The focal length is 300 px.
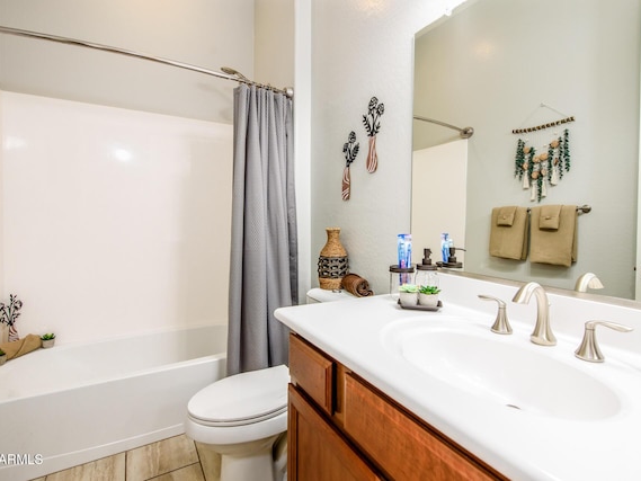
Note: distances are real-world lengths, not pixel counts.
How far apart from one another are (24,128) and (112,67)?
69cm

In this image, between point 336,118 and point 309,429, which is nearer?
point 309,429

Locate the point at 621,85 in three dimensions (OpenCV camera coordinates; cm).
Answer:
(70, -36, 70)

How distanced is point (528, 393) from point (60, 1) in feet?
10.6

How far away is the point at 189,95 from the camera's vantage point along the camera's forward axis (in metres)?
2.38

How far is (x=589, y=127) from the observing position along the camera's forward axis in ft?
2.45

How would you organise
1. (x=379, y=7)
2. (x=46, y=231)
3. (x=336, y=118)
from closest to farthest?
(x=379, y=7) < (x=336, y=118) < (x=46, y=231)

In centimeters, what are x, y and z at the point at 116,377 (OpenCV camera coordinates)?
(-103, 69, 154)

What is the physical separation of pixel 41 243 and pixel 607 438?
2.70m

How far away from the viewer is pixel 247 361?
5.41ft

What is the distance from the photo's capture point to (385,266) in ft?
4.44

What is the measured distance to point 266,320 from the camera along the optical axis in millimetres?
1656

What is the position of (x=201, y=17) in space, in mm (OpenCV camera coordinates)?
(-945, -1768, 2419)

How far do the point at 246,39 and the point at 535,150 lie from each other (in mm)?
2589

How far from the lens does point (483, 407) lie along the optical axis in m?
0.45

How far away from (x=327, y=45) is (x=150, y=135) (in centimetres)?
144

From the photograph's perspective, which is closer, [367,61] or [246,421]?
[246,421]

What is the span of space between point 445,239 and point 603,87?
576 mm

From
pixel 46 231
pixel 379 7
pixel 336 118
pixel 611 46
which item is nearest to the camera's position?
pixel 611 46

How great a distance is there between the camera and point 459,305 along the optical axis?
104 centimetres

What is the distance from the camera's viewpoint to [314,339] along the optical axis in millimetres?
760

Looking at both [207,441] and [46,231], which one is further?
[46,231]

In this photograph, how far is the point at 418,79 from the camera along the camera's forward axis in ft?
3.91
